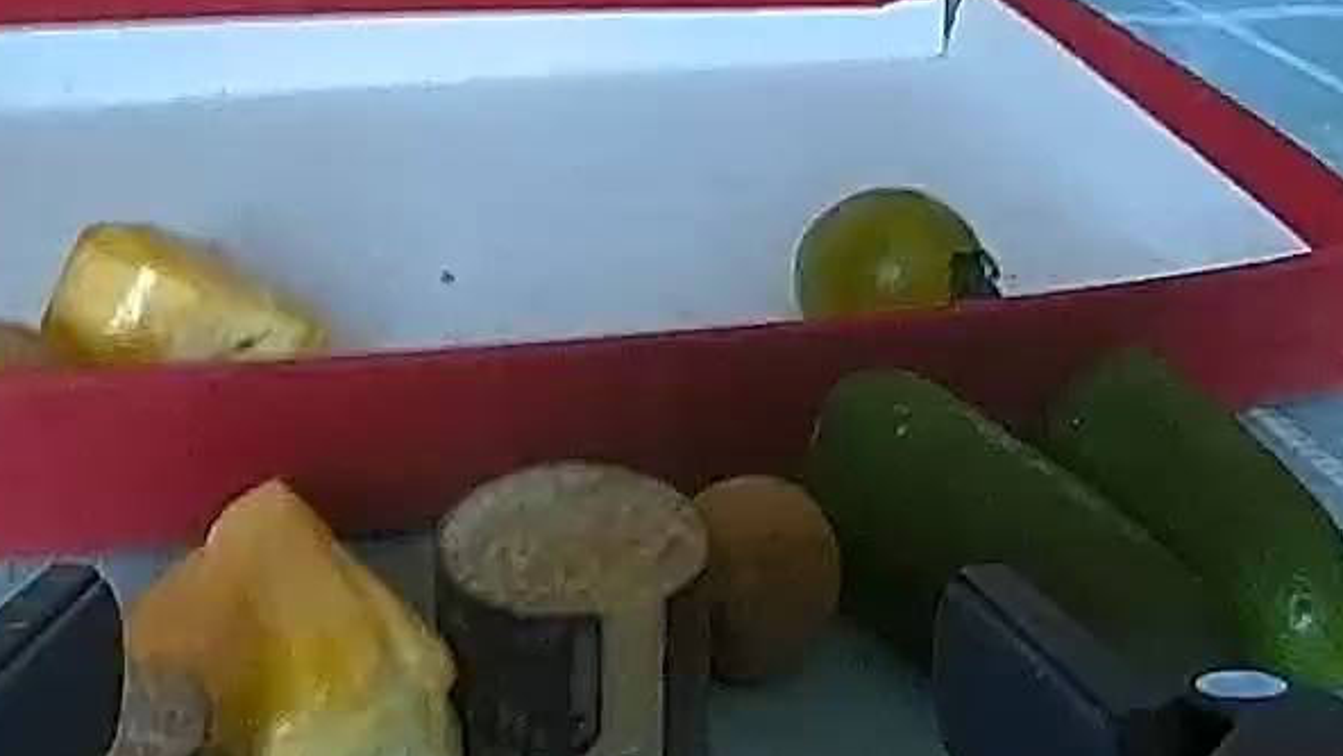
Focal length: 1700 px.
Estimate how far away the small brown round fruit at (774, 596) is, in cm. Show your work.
True span ≈ 2.7 cm
Edge pixels: (759, 476), (785, 672)
Apparent span = √((785 − 759)² + (672 − 476)²) = 198 px
Distance = focal length × true span / apparent span = 1700 × 2.7 / 198 = 23.2 cm
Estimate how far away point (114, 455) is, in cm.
23.2
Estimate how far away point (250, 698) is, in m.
0.185
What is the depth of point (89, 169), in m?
0.360
